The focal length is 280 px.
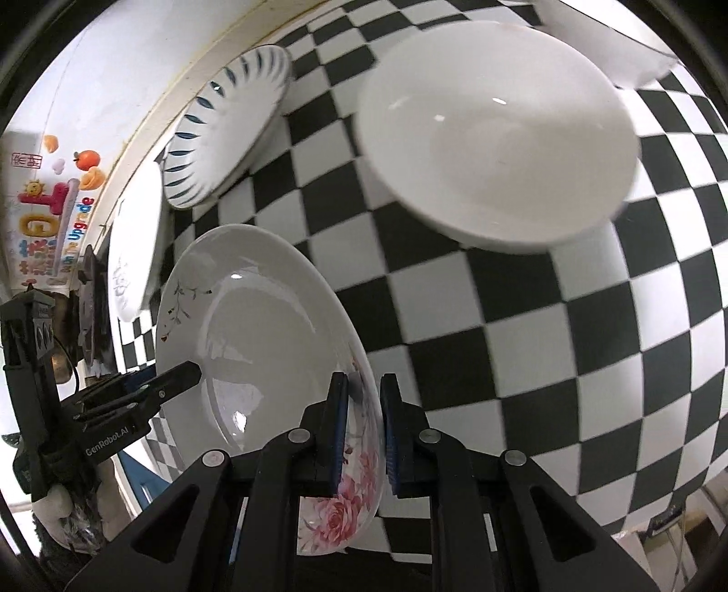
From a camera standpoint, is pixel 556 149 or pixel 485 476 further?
pixel 556 149

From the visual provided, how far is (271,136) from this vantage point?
18.7 cm

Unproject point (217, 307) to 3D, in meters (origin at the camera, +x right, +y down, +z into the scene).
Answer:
(-0.102, -0.001, 0.181)

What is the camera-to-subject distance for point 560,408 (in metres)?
0.110

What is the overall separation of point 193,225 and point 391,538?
319 mm

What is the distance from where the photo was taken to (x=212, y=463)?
0.062 m

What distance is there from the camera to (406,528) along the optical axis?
144mm

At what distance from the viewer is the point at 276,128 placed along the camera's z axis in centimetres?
18.5

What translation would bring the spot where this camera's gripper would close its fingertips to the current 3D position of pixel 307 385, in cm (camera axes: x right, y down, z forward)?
(-3.3, 0.9, 3.2)

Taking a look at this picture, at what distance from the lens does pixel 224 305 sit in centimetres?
17.9

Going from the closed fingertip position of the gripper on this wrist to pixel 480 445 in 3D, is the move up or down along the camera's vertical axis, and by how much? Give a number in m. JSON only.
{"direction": "down", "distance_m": 0.037}

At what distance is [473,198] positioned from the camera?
0.422 ft

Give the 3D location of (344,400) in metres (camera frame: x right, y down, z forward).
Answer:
(-0.006, 0.034, 0.102)

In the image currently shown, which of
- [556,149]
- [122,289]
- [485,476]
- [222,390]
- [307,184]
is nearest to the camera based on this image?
[485,476]

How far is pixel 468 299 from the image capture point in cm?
13.2

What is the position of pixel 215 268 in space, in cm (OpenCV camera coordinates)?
(-9.3, -2.5, 16.1)

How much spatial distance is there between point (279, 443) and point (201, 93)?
34.6cm

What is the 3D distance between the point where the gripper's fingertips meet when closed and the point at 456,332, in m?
0.053

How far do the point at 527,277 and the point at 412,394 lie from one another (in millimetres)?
85

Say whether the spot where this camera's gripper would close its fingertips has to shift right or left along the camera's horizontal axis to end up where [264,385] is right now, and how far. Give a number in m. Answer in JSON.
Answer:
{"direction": "left", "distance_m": 0.067}

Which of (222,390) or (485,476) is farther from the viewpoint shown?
(222,390)

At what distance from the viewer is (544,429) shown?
0.113 metres

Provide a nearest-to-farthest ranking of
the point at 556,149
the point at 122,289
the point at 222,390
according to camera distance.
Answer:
the point at 556,149 < the point at 222,390 < the point at 122,289

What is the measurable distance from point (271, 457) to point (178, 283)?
15.0 centimetres

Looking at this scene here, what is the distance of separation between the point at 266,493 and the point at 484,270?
128 mm

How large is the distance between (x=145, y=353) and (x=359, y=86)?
39.0 centimetres

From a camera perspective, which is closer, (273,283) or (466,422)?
(466,422)
